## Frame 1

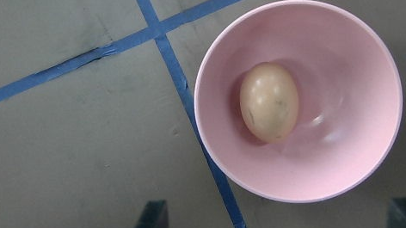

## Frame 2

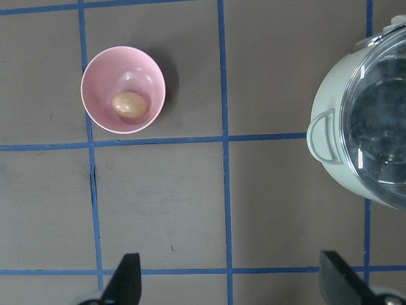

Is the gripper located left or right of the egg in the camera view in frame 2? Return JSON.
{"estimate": "right"}
